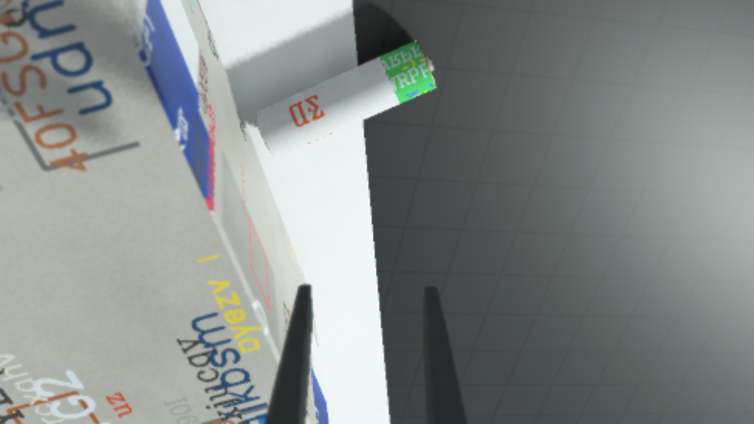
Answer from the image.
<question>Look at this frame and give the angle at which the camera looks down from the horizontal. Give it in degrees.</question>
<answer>50°</answer>
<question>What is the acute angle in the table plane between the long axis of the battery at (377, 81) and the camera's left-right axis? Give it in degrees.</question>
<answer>22°</answer>
